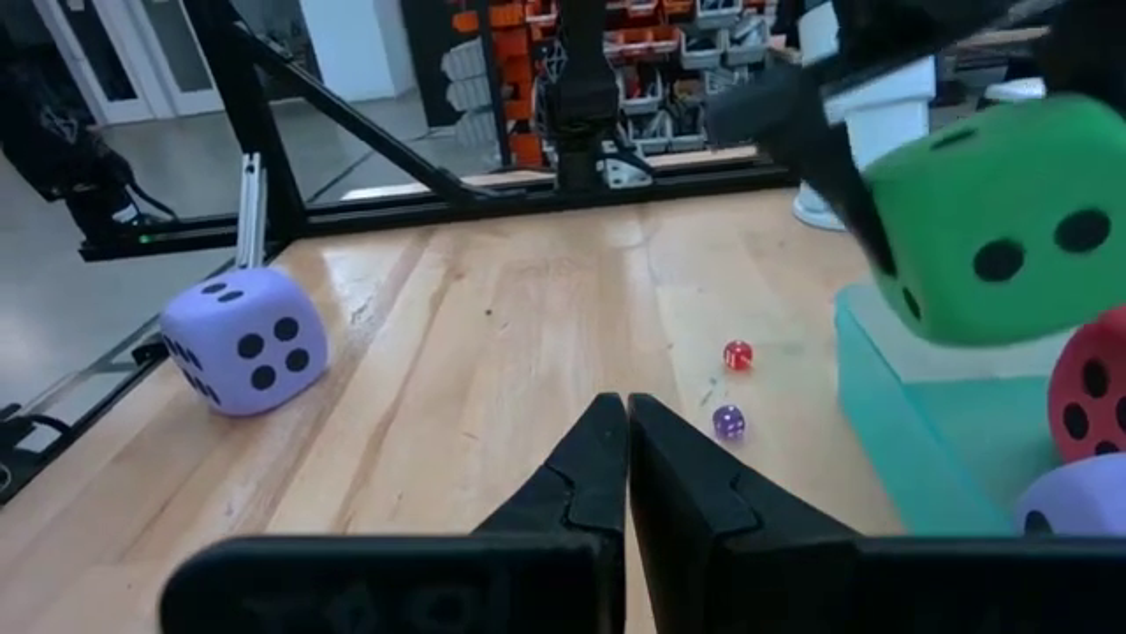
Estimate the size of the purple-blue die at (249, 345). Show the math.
Real size ≈ 10.1 cm
Edges: (215, 276), (279, 404)
Apparent size = sqrt((279 - 215)^2 + (404 - 276)^2) = 143 px
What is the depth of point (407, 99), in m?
4.705
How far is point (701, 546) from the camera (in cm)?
6.2
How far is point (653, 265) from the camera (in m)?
0.530
